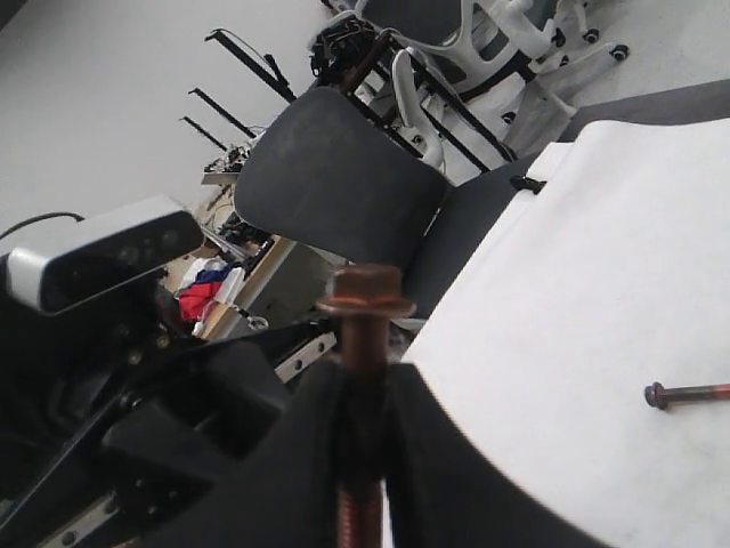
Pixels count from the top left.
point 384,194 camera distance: 1.670 meters
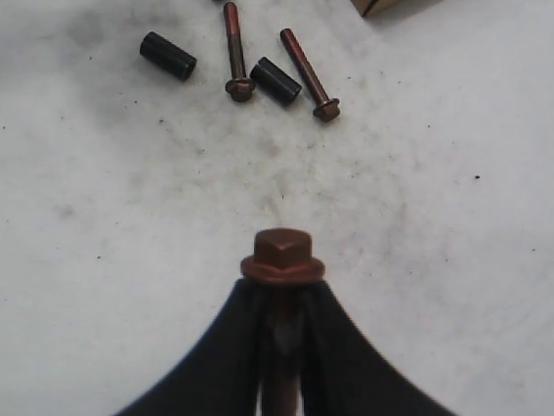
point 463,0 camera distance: 0.376 meters
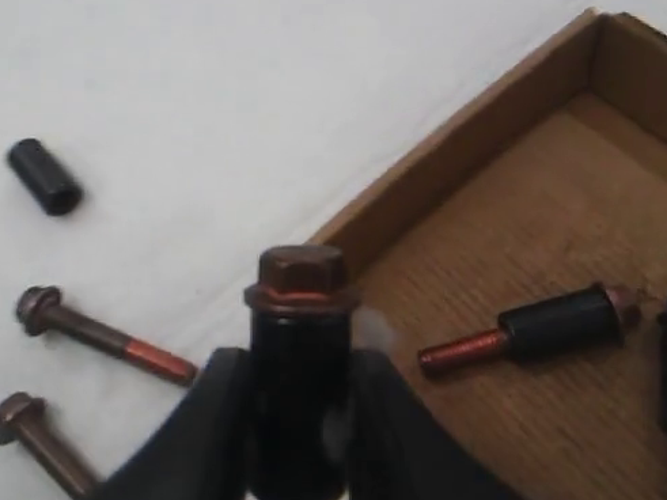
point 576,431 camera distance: 0.227 meters
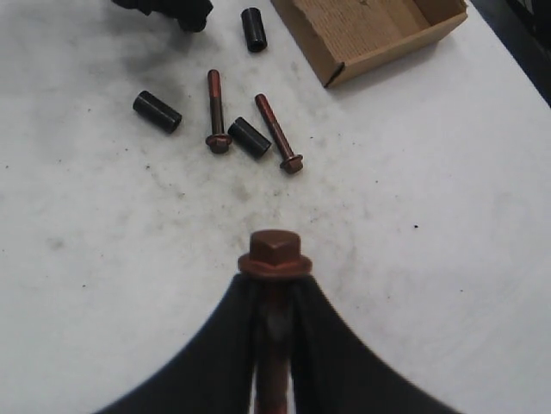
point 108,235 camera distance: 0.301 meters
